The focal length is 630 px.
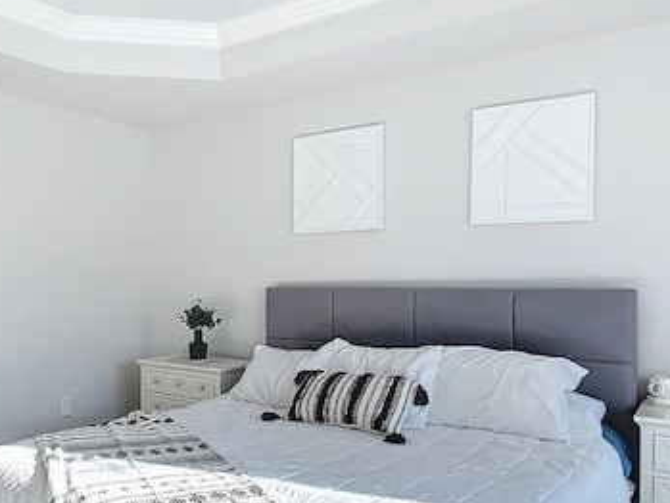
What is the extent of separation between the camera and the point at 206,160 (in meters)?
4.49

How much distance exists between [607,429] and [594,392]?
19 centimetres

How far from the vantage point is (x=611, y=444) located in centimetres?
271

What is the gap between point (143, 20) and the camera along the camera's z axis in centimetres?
337

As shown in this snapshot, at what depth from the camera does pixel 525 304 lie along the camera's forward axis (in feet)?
10.6

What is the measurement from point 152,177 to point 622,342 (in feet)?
11.0

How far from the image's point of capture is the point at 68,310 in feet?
13.4

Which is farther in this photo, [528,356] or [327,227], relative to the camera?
[327,227]

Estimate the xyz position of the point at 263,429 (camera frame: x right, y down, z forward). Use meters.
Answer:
(-0.32, 0.78, 2.71)

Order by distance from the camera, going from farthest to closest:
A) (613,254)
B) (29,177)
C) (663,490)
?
(29,177)
(613,254)
(663,490)

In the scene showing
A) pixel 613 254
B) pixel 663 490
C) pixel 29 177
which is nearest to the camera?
pixel 663 490

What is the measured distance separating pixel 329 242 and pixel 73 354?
6.22ft

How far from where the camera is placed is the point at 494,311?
3291 millimetres

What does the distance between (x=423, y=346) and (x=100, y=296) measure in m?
2.34

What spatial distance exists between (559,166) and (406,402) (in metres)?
1.44

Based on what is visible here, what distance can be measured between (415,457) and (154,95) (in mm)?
2704

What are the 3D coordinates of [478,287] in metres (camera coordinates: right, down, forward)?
(0.74, 0.19, 3.45)

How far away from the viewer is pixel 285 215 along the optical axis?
4139 millimetres

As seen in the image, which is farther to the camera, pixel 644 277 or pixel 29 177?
pixel 29 177

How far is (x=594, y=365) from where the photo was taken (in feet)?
10.0

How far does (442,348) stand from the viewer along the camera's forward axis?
10.2ft

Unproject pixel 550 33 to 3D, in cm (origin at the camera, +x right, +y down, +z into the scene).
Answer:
(98, -101, 317)

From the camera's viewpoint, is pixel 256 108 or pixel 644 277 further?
pixel 256 108
